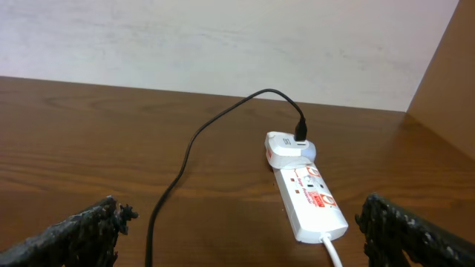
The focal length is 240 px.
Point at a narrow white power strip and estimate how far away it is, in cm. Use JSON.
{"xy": [319, 223], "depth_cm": 27.4}
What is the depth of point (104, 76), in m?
0.580
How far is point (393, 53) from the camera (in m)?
0.593
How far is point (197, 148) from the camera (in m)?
0.411
